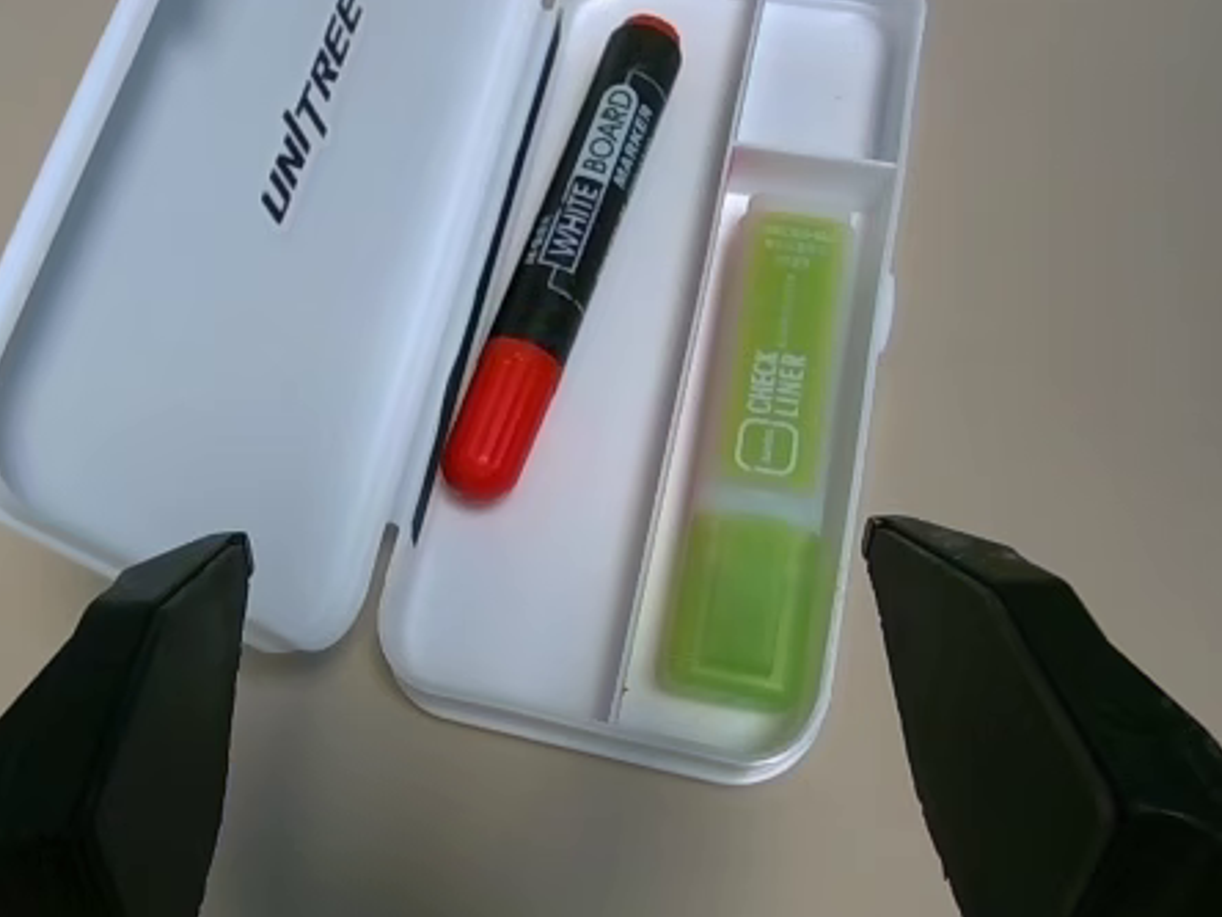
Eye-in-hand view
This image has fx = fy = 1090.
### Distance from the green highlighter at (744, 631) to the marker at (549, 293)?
0.081 meters

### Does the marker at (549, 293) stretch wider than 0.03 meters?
no

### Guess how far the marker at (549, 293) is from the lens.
0.228 meters

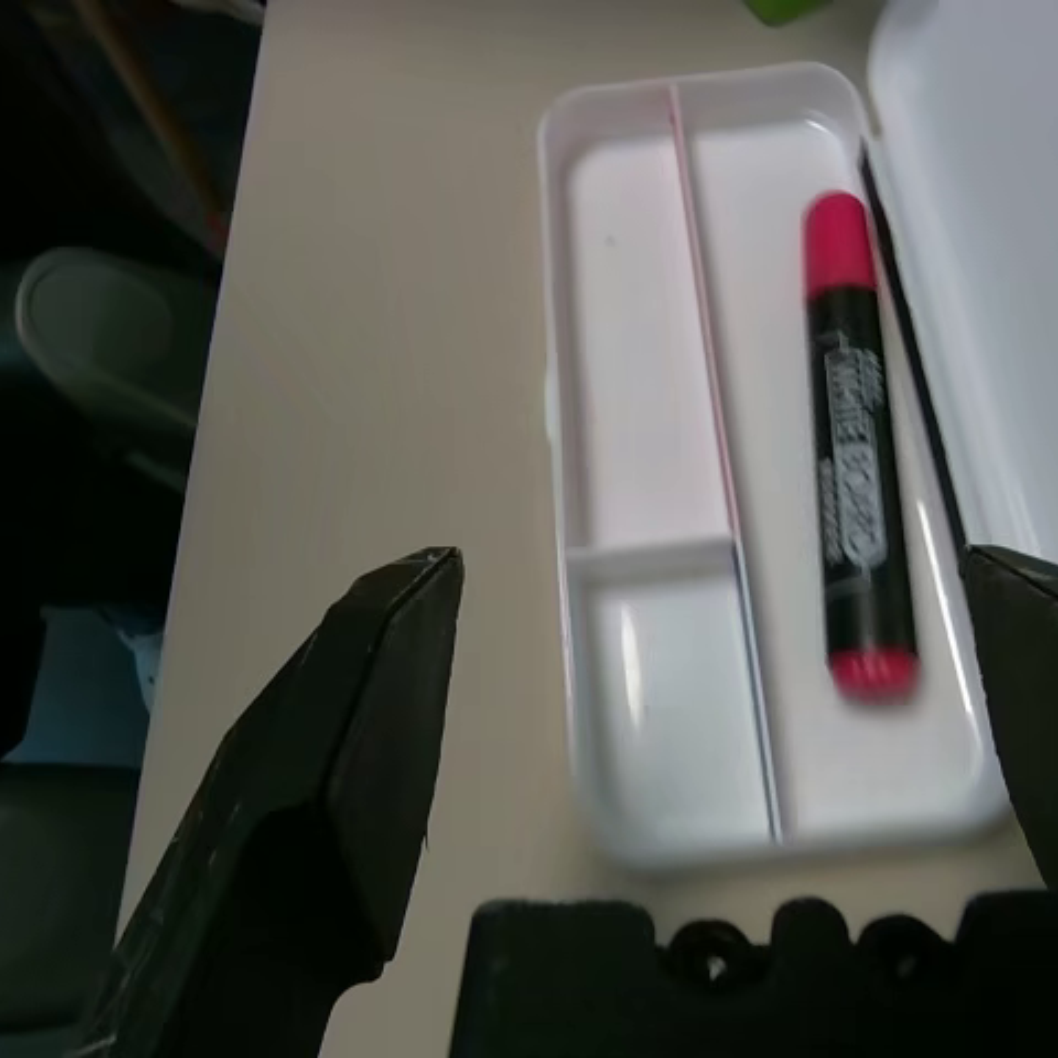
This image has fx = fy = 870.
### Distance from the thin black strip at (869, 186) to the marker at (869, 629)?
0.121 meters

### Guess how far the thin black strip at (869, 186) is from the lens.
0.222 meters

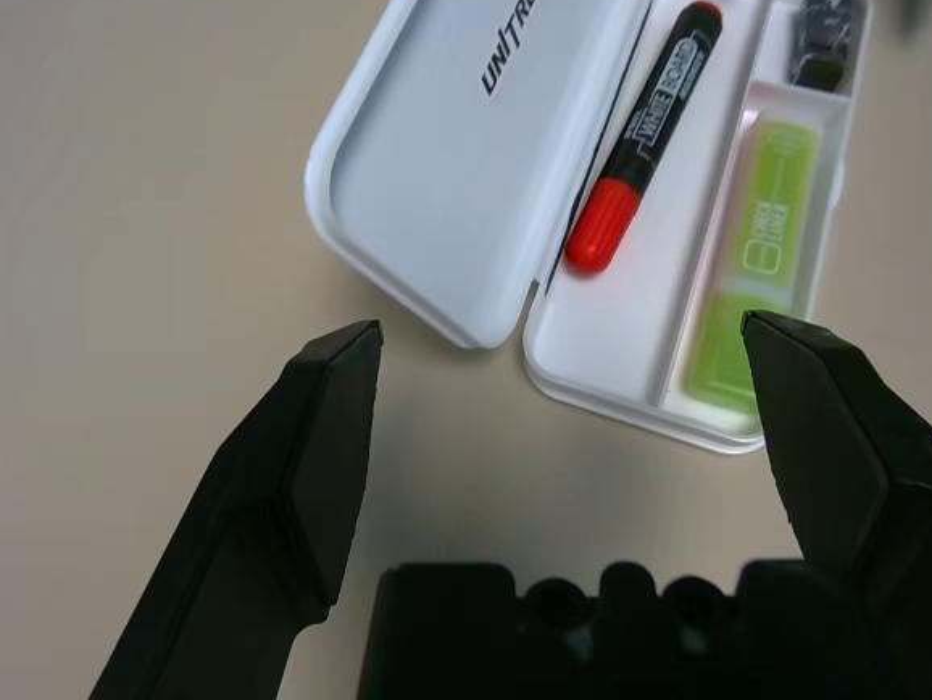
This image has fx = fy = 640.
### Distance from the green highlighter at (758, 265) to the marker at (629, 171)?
0.054 meters

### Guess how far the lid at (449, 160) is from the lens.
0.183 meters

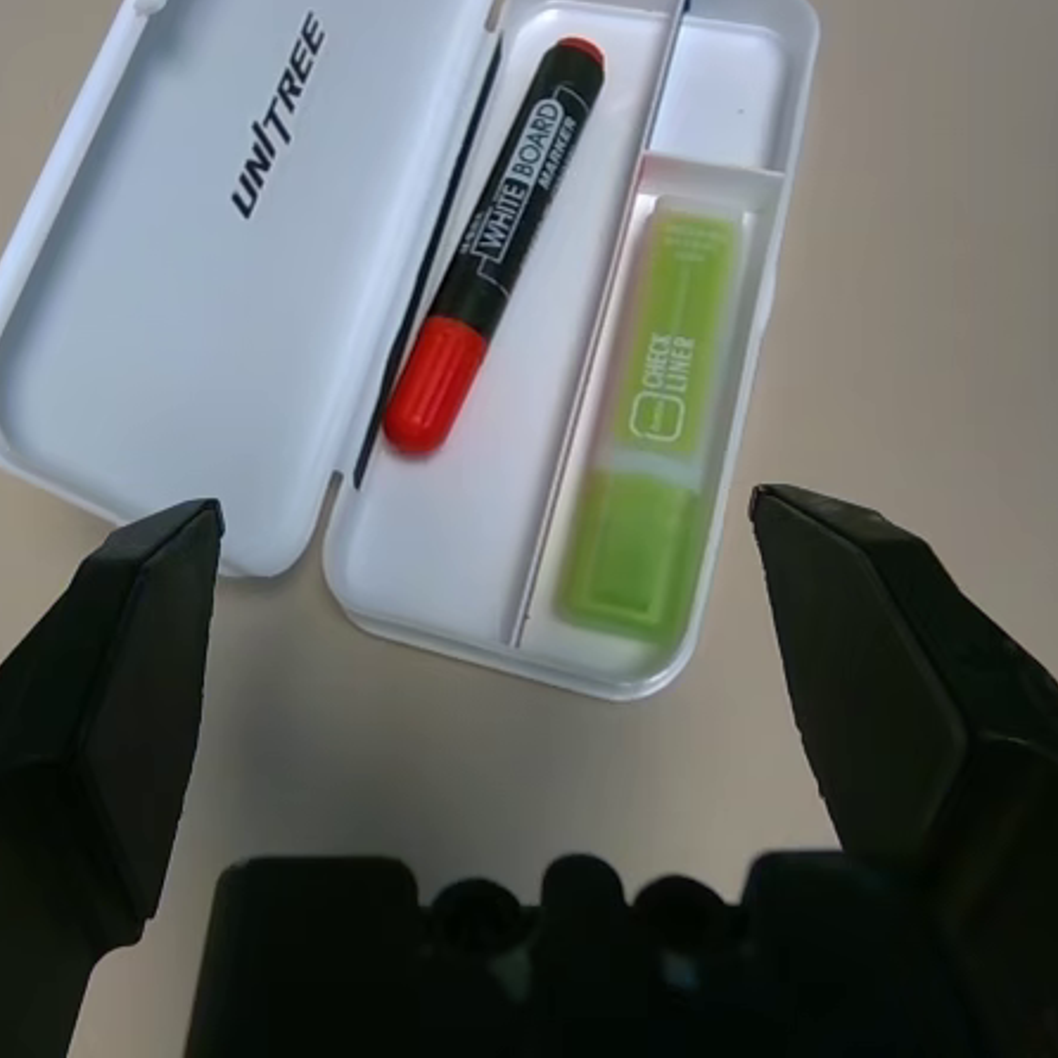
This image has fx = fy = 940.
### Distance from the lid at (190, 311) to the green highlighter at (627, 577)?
0.109 meters

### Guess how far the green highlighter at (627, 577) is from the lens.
0.208 meters

